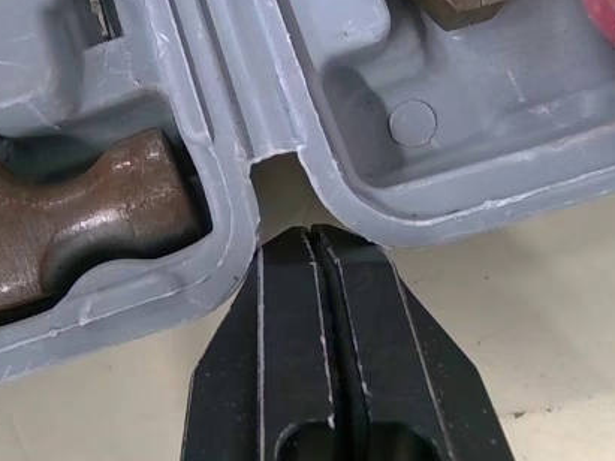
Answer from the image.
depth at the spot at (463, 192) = 0.09 m
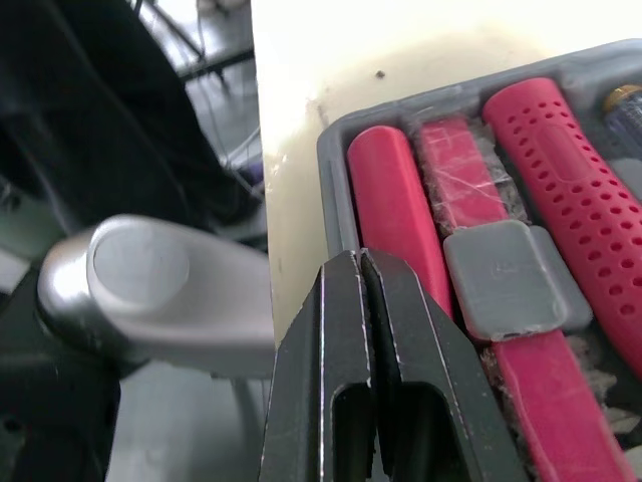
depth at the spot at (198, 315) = 0.24 m
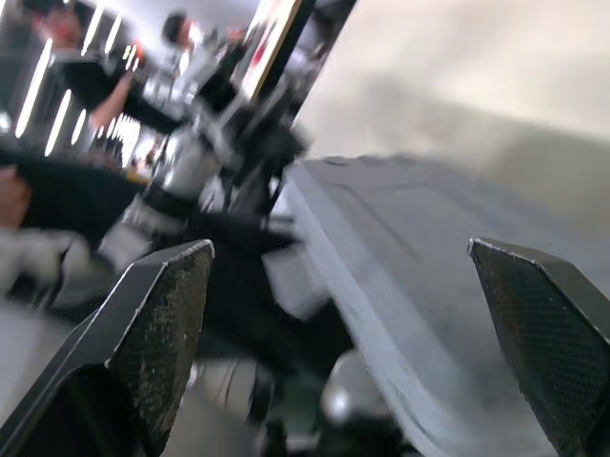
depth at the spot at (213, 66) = 0.30 m
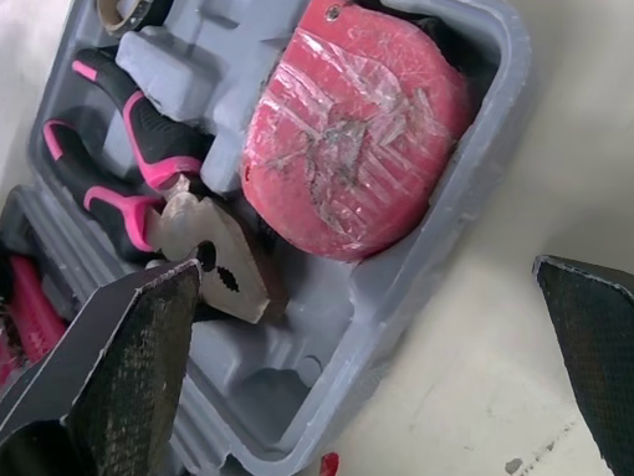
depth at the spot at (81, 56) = 0.19 m
